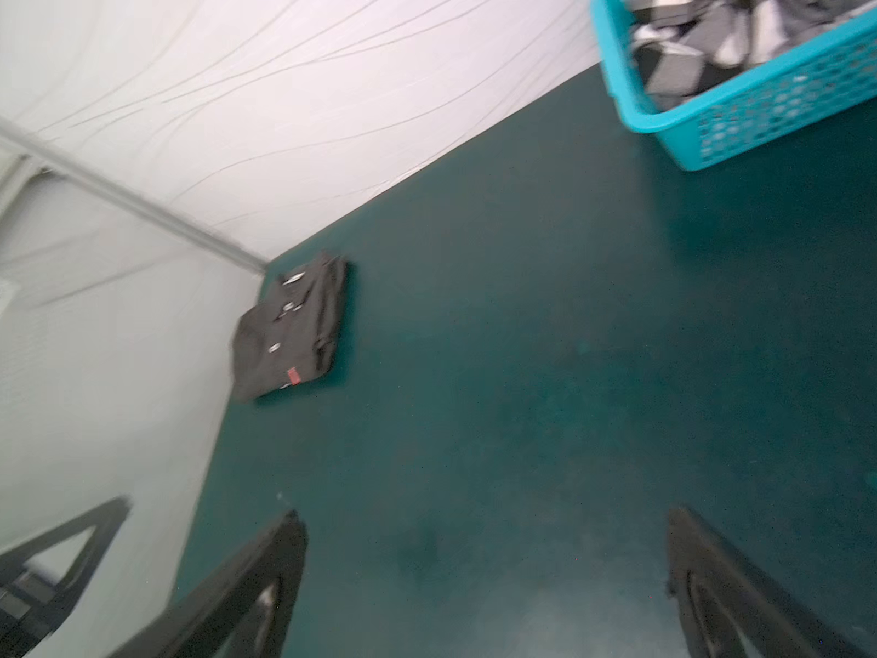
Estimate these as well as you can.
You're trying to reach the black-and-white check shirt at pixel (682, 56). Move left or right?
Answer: Right.
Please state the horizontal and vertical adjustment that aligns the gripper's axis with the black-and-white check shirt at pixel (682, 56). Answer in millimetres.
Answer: Right by 186 mm and up by 135 mm.
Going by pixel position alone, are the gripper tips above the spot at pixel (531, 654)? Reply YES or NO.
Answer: YES.
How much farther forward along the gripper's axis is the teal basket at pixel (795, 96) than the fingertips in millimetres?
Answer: 260 mm.
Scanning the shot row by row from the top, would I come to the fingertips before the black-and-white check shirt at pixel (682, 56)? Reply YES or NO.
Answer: NO.
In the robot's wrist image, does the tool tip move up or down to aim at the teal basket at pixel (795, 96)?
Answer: Up.
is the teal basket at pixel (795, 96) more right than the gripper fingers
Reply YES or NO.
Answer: YES.
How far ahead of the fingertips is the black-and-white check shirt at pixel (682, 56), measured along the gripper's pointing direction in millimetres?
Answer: 321 mm.
